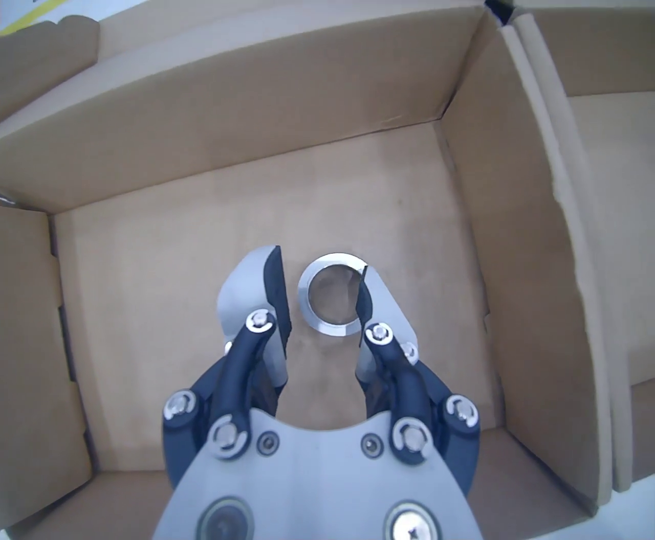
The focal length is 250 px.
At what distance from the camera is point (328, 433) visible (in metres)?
0.059

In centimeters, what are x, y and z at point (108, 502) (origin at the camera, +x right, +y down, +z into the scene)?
(-13.7, 14.8, 13.9)

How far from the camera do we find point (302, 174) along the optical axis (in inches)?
6.37

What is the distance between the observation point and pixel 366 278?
114 mm

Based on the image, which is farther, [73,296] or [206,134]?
[73,296]

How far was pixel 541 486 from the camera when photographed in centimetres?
10.2

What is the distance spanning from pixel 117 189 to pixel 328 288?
163 millimetres

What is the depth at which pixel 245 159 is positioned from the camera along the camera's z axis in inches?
6.36

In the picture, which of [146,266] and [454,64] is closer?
[454,64]

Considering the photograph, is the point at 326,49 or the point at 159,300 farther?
the point at 159,300

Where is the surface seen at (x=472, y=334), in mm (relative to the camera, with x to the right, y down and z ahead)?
(95, 38, 149)

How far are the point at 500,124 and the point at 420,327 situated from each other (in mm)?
114

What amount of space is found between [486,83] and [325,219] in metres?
0.106

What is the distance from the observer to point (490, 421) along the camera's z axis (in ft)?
0.481

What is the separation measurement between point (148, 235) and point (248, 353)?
146mm

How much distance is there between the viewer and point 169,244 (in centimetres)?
16.8

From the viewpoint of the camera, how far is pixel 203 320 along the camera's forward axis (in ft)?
0.540

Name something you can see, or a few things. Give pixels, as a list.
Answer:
- plain silver metal ring [331, 327]
